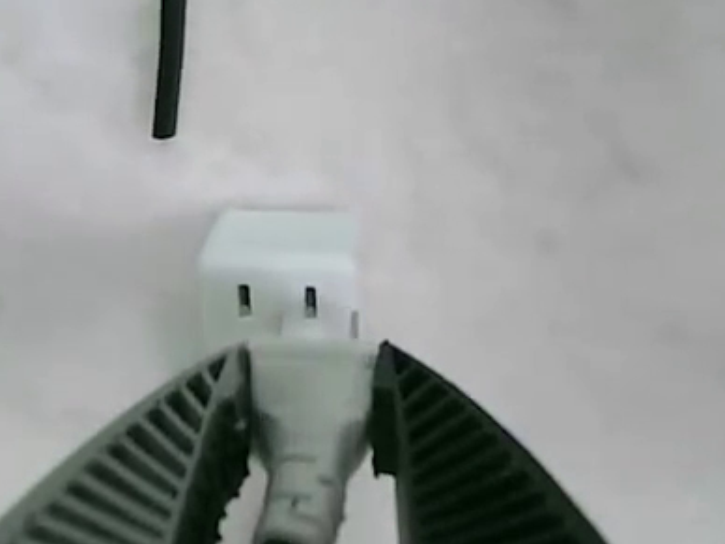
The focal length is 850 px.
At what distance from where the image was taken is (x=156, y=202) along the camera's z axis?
15.6 cm

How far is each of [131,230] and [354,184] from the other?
0.043 m

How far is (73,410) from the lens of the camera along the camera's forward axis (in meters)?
0.185

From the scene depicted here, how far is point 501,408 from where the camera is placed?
0.198 m

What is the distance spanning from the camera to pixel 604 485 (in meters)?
0.217

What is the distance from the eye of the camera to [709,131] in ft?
0.527

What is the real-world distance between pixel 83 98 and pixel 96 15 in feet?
0.050

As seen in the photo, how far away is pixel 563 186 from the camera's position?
0.164m

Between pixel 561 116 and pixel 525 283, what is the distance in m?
0.038

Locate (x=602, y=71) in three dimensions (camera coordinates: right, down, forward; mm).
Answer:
(42, -35, 151)

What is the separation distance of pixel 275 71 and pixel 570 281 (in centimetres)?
7.6

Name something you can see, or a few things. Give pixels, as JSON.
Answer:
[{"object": "outlet block", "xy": [281, 260]}, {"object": "white plug", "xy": [307, 384]}]

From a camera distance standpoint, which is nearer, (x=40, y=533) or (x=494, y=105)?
(x=40, y=533)

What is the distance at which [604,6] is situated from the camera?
14.4cm

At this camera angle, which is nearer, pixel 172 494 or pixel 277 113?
pixel 172 494

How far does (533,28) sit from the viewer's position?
0.144 metres

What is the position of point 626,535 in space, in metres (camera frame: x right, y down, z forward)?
(0.068, 0.067, 0.231)

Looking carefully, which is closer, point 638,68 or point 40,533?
point 40,533
